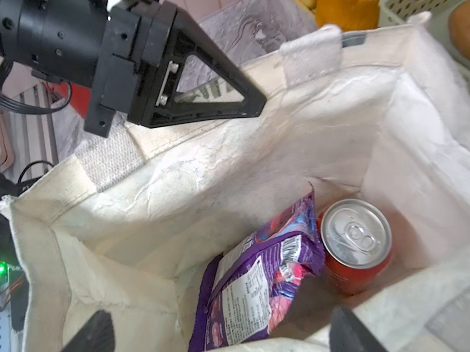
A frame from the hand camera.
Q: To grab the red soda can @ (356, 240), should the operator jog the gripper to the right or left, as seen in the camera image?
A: right
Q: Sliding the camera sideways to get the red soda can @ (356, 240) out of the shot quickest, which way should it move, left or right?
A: left
